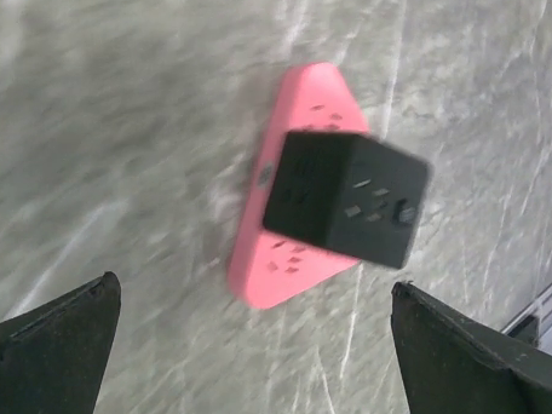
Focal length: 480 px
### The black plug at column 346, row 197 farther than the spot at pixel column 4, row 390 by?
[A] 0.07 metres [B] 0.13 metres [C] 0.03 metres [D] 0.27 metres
[B] 0.13 metres

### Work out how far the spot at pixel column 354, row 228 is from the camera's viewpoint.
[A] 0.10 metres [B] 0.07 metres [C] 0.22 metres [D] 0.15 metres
[C] 0.22 metres

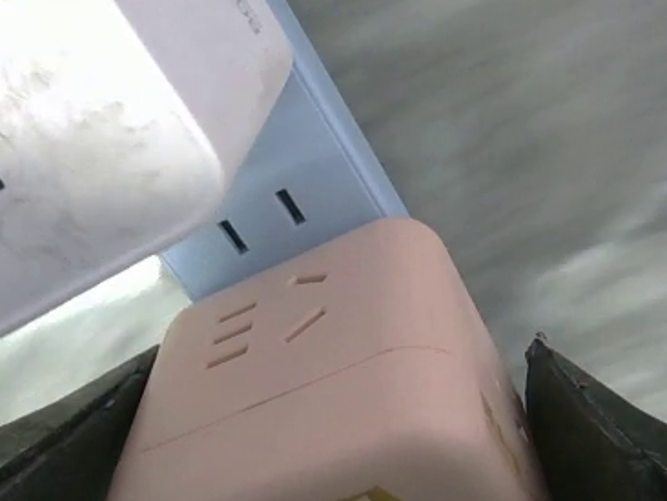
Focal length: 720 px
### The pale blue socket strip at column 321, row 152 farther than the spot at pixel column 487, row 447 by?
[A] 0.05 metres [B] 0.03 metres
[A] 0.05 metres

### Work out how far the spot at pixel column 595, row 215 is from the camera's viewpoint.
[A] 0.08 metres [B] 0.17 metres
[B] 0.17 metres

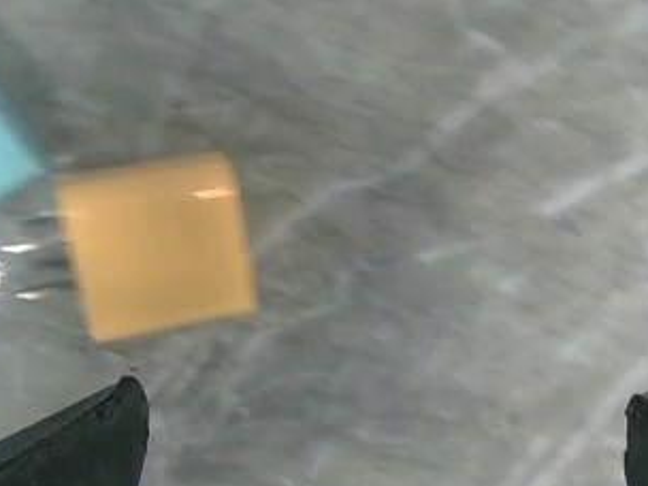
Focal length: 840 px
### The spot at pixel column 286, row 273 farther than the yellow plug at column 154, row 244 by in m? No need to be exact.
0.04 metres

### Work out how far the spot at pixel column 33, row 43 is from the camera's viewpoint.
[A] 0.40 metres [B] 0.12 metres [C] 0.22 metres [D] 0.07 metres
[C] 0.22 metres

